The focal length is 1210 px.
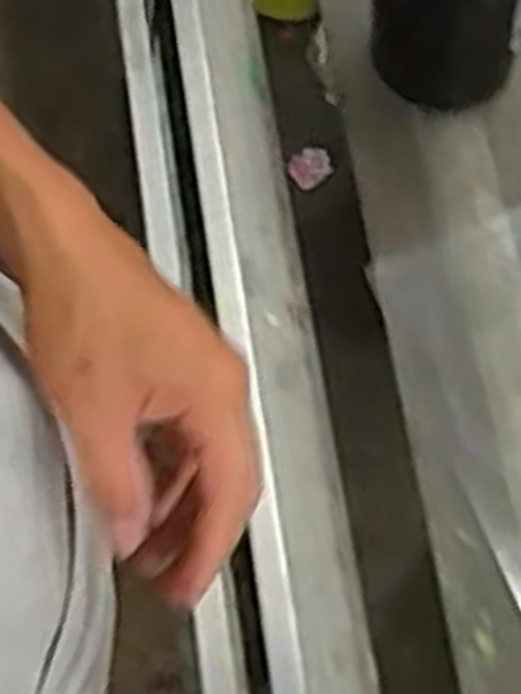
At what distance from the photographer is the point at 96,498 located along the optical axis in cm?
47.7

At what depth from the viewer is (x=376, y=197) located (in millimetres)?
706

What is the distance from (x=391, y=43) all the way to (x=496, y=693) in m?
0.37

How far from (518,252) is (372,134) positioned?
0.11 meters

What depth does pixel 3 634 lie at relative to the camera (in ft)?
1.44

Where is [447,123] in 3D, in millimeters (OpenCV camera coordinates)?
(112, -134, 713)

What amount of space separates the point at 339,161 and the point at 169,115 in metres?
0.77

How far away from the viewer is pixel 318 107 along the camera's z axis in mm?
1505

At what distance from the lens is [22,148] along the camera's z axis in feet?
1.55

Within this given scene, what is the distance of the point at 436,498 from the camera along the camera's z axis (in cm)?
66.2

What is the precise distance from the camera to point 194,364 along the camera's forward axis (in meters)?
0.46

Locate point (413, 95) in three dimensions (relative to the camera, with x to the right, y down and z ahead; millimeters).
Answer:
(93, -154, 726)

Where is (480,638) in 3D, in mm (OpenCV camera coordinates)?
(113, 147, 639)

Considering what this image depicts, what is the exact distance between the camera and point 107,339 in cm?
45.7

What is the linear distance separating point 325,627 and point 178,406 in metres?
0.23

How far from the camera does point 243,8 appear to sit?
2.468ft
